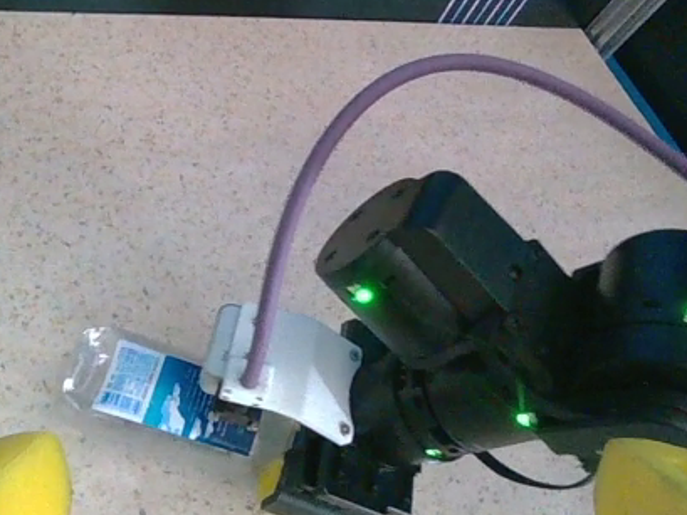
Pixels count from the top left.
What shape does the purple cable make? A curved arch
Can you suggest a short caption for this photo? Robot arm over a speckled surface
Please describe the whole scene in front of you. A black robot arm with glowing green lights reaches in from the right over a pale, speckled surface. A purple cable arches up from its white bracket, and a clear plastic bottle with a blue and white label lies beside it. Two yellow fingertips show at the bottom corners of the view.
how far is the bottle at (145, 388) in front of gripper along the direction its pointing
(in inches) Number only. 8.2
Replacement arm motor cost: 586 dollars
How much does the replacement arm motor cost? The replacement arm motor costs 586 dollars.
